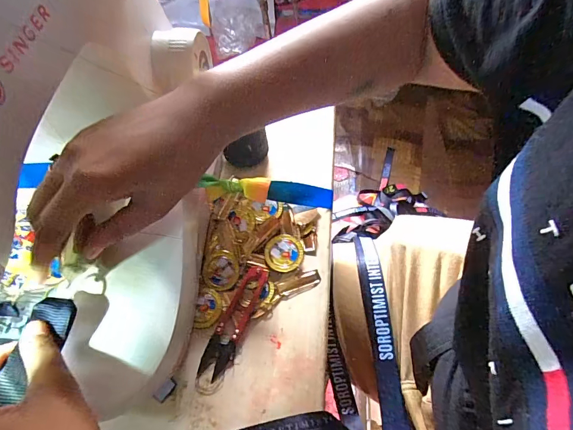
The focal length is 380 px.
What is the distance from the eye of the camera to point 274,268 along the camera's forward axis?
364 millimetres

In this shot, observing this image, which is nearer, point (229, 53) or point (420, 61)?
point (420, 61)

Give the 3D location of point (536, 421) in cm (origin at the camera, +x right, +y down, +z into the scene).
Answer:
(12.8, 10.6, 19.7)

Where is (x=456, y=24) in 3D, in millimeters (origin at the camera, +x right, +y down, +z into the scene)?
(121, -135, 271)

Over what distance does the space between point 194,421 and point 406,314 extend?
10.39 inches

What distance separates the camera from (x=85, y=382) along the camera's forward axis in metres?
0.243

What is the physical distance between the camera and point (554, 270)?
0.190 meters

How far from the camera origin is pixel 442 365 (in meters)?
0.342

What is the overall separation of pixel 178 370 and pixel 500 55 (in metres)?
0.338

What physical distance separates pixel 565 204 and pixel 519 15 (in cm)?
12.2

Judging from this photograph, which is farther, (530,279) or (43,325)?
(43,325)

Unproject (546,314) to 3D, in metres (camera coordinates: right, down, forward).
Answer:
(0.132, 0.051, 0.195)

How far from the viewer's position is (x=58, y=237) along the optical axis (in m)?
0.219

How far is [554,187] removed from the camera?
19.2 centimetres

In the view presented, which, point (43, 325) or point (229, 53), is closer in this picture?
point (43, 325)

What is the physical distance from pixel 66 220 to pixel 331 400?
395 mm

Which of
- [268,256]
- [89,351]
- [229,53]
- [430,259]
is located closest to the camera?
[89,351]

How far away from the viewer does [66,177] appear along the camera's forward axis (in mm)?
207

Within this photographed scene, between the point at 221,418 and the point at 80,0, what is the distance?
0.322 metres

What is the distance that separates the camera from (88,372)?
0.804 ft

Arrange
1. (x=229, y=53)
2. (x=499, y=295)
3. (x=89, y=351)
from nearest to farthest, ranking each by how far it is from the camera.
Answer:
(x=499, y=295)
(x=89, y=351)
(x=229, y=53)

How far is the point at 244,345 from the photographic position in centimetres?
33.3

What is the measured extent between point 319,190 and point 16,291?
0.279 meters
